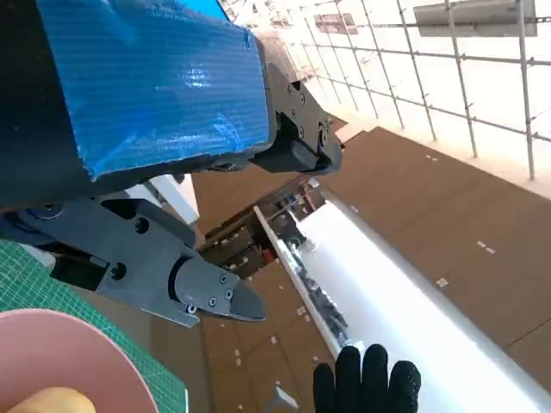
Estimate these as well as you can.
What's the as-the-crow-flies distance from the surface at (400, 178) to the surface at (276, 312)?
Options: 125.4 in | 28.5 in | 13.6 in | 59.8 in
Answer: 59.8 in
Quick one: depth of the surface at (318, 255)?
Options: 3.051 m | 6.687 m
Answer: 3.051 m
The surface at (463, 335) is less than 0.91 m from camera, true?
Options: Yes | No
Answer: No
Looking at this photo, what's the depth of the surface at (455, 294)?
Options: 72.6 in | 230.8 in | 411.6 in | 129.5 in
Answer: 72.6 in
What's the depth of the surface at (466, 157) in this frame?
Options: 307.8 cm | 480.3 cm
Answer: 307.8 cm
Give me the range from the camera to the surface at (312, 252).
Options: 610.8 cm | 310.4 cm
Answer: 310.4 cm
